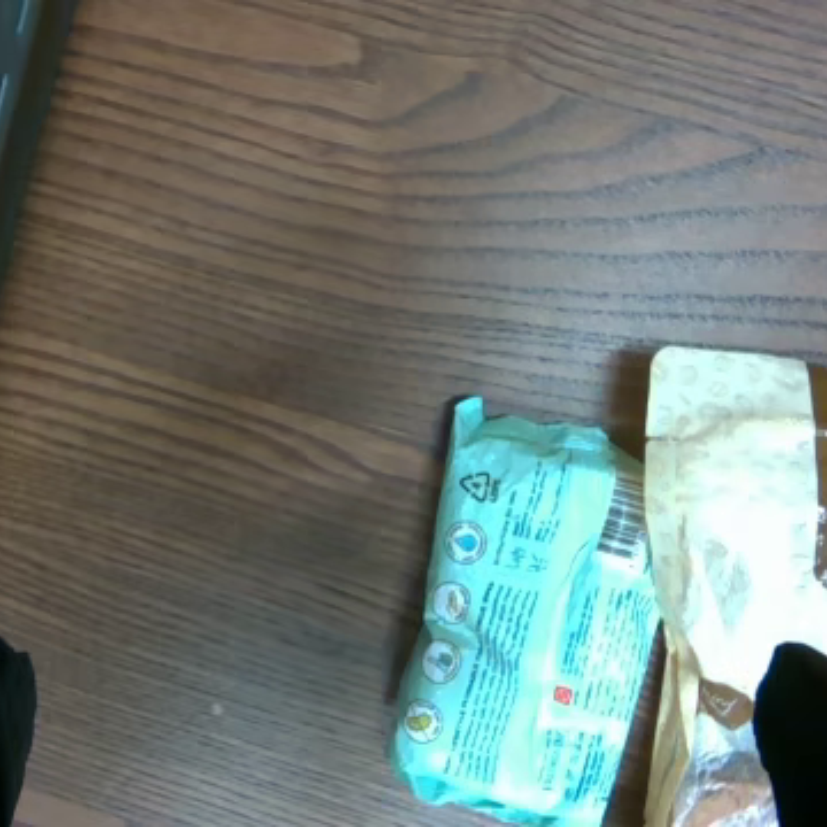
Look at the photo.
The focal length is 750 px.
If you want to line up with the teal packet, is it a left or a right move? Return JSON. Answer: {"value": "right"}
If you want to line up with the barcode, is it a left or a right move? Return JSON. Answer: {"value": "right"}
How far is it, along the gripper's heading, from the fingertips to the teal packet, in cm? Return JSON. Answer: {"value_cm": 9.8}
